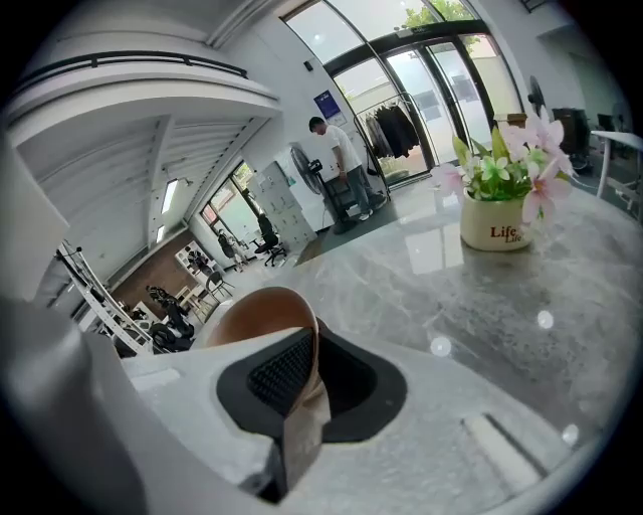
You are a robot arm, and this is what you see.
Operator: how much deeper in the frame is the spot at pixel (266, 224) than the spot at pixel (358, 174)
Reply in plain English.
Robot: I'd say 5.8 ft.
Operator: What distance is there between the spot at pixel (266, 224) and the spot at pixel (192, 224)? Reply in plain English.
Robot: Straight line: 12.2 ft.
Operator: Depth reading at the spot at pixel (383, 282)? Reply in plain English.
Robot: It's 0.8 ft away.
